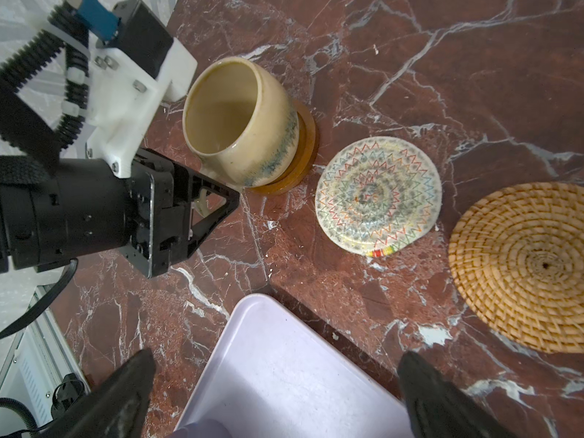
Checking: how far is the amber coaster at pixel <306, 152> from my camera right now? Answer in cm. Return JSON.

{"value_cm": 26.1}

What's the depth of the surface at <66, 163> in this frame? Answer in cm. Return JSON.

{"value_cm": 13.1}

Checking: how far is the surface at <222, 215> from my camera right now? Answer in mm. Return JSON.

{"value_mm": 215}

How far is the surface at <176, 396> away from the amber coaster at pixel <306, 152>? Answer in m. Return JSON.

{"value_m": 0.311}

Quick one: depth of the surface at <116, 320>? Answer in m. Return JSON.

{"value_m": 0.357}

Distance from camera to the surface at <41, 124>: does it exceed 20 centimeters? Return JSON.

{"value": false}

